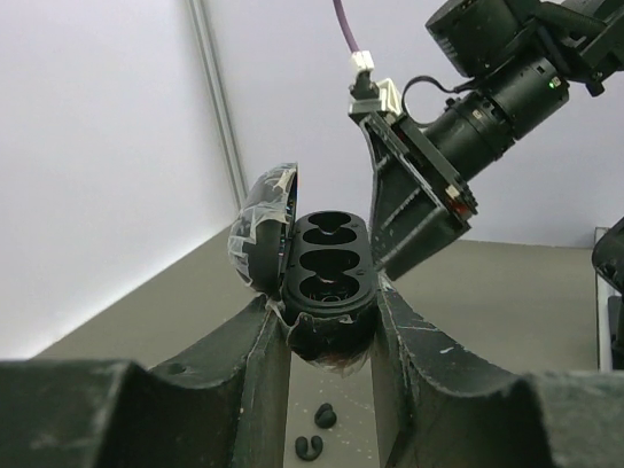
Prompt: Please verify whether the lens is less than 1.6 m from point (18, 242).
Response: yes

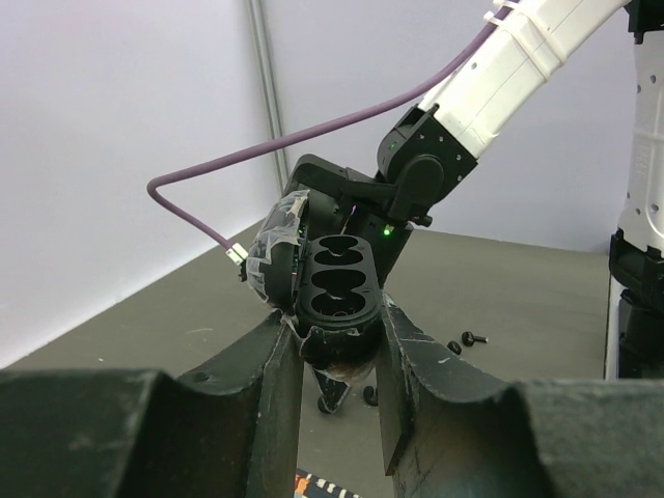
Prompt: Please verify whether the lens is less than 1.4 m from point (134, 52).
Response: yes

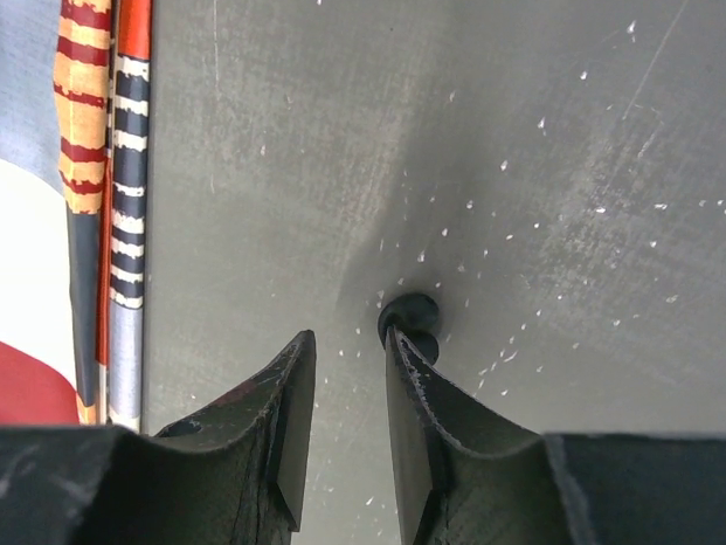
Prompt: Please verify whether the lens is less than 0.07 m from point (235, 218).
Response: no

